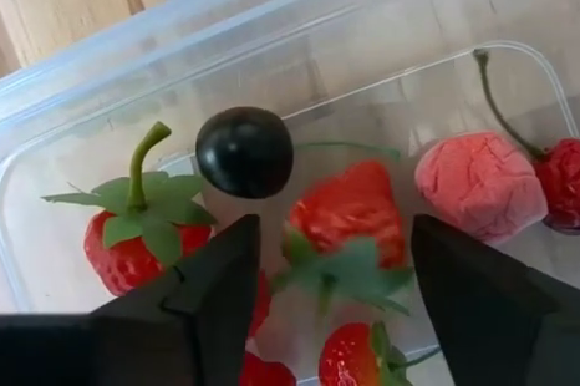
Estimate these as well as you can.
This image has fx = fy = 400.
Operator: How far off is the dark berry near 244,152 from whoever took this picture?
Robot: About 9.8 cm.
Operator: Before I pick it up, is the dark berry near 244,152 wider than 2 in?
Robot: No.
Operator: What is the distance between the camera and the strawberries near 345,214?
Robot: About 9.9 cm.
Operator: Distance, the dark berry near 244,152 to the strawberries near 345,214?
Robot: About 2.9 cm.
